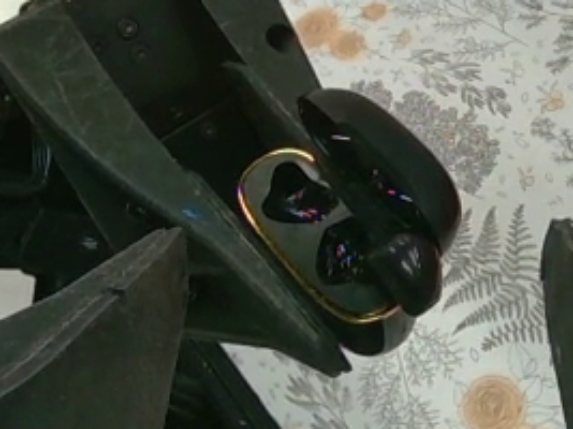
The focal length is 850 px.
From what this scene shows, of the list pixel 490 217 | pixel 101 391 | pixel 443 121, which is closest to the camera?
pixel 101 391

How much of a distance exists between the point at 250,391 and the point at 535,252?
0.22 meters

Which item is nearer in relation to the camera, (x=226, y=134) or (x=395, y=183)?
(x=395, y=183)

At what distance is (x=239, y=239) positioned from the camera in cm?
20.5

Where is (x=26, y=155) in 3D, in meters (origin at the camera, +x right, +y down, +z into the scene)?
(-0.103, -0.024, 0.346)

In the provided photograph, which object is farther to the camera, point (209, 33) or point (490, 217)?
point (490, 217)

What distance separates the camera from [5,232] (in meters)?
0.37

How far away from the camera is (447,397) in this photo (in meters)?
0.55

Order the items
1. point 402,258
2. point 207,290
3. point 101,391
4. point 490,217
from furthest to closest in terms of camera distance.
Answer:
1. point 490,217
2. point 207,290
3. point 402,258
4. point 101,391

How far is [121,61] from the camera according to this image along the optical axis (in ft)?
0.79

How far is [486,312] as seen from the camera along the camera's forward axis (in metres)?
0.56

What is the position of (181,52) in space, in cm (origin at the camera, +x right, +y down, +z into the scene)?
(-3.0, -4.7, 24.6)

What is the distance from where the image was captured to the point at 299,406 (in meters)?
0.59

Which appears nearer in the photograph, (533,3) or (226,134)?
(226,134)

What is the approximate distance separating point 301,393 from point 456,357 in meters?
0.11

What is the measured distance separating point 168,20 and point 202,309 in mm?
83

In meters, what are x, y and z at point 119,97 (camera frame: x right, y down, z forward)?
(-0.043, -0.030, 0.221)

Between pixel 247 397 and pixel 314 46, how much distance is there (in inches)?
11.86

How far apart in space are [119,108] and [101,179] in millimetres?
19

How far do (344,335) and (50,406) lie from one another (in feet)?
0.35

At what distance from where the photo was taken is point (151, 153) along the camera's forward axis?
0.22 meters

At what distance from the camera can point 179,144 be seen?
251 millimetres

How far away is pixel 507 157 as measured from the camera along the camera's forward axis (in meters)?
0.60
